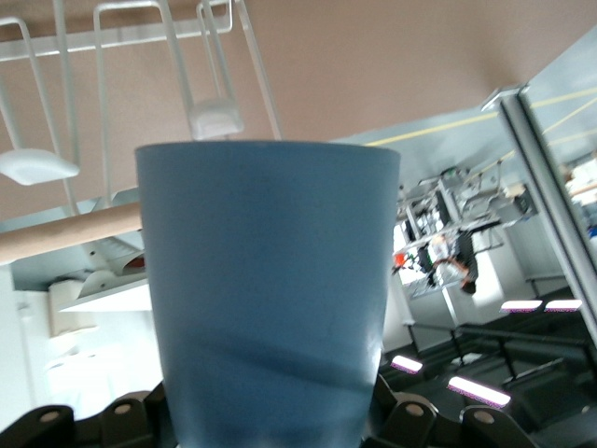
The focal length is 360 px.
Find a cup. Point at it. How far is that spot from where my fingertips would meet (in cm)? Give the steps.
Where the fingertips would meet: pixel (278, 364), depth ≈ 16.4 cm
Cup: pixel (266, 288), depth ≈ 8.0 cm
Ahead = object depth - fingertip depth = 8.0 - 16.4 = -8.4 cm
Right of the fingertips ≈ 0.3 cm
Down from the fingertips ≈ -4.9 cm
Distance = √(ahead² + right² + down²) = √((-8.4)² + 0.3² + (-4.9)²) = 9.7 cm
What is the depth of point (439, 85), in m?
0.529
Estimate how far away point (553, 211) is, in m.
0.631
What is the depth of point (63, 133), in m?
0.364
